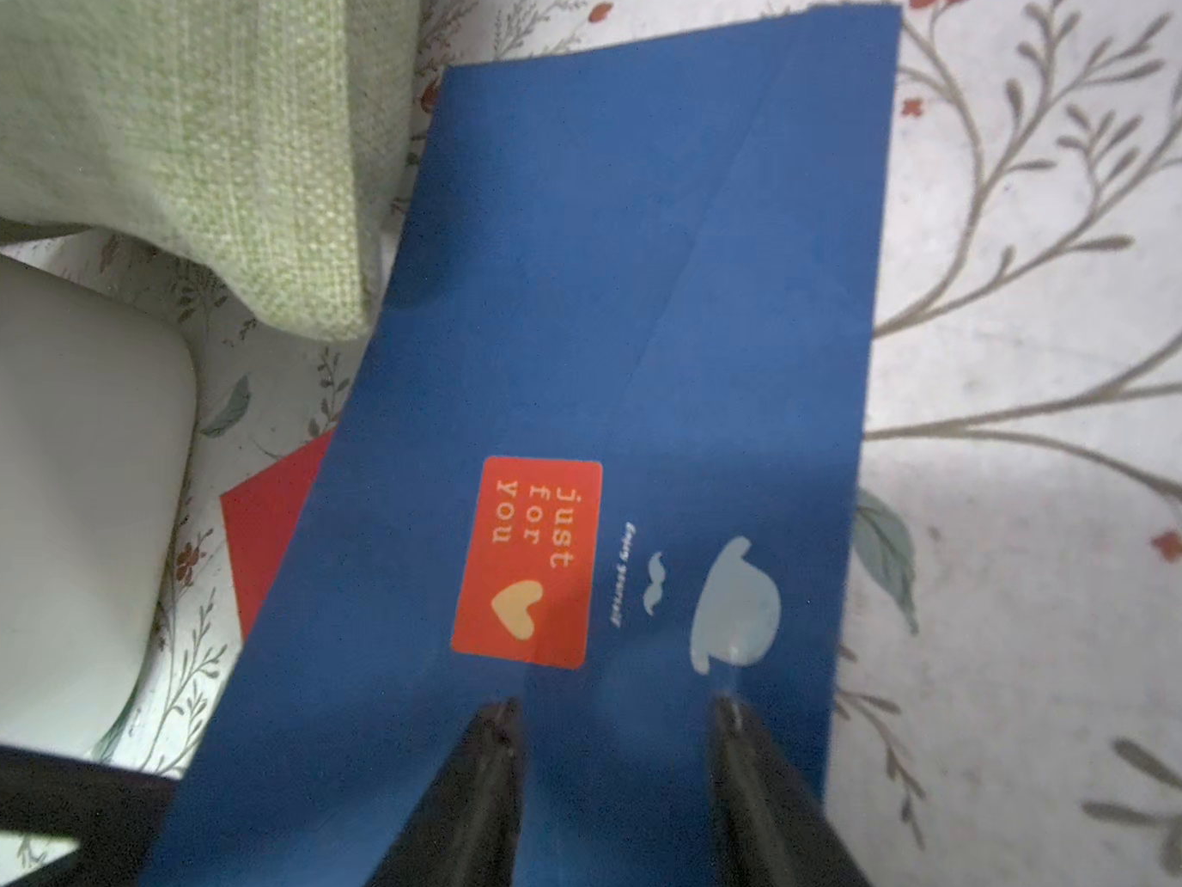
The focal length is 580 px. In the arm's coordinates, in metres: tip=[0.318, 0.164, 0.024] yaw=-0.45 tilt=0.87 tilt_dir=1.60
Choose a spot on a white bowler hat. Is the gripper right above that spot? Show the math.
White bowler hat: pixel (736, 608)
Spot straight below the gripper: (648, 725)
Gap right in the image ≈ 0.017 m
Gap up in the image ≈ 0.019 m
Image right, in the arm's axes = (cos(yaw), sin(yaw)) = (cos(-0.45), sin(-0.45)) = (0.900, -0.435)
Image up, in the arm's axes = (-sin(yaw), cos(yaw)) = (0.435, 0.900)
Move = gap right × image right + gap up × image up = 0.017 × (0.900, -0.435) + 0.019 × (0.435, 0.900) = (0.024, 0.010) m
Goal = tip + move = (0.318, 0.164) + (0.024, 0.010) = (0.342, 0.174) m
Length of the move = √(0.024² + 0.010²) = 0.026 m
Lined up (within 0.02 m)? 0.026 ≥ 0.02, so no
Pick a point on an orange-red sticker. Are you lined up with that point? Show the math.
Orange-red sticker: pixel (528, 564)
Spot straight below the gripper: (648, 725)
Gap right in the image ≈ -0.027 m
Gap up in the image ≈ 0.027 m
Image right, in the arm's axes = (cos(yaw), sin(yaw)) = (cos(-0.45), sin(-0.45)) = (0.900, -0.435)
Image up, in the arm's axes = (-sin(yaw), cos(yaw)) = (0.435, 0.900)
Move = gap right × image right + gap up × image up = -0.027 × (0.900, -0.435) + 0.027 × (0.435, 0.900) = (-0.013, 0.036) m
Goal = tip + move = (0.318, 0.164) + (-0.013, 0.036) = (0.305, 0.200) m
Length of the move = √((-0.013)² + 0.036²) = 0.038 m
Lined up (within 0.02 m)? 0.038 ≥ 0.02, so no
